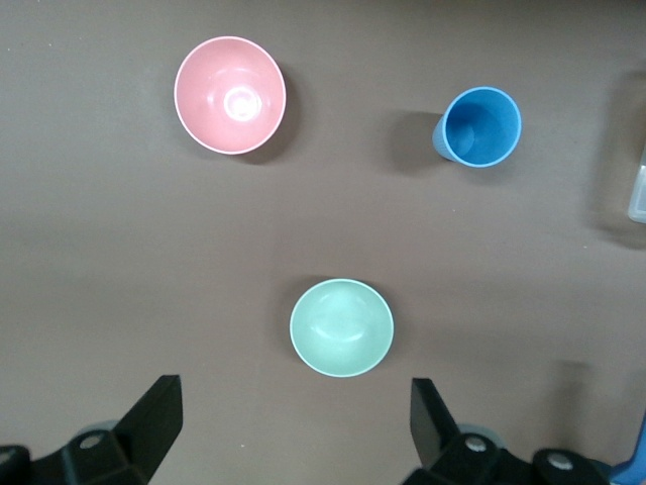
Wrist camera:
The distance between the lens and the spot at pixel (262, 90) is 502 mm.
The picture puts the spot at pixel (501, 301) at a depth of 550 mm.
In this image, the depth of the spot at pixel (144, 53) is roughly 516 mm.
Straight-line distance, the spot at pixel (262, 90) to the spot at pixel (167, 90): 135 mm.
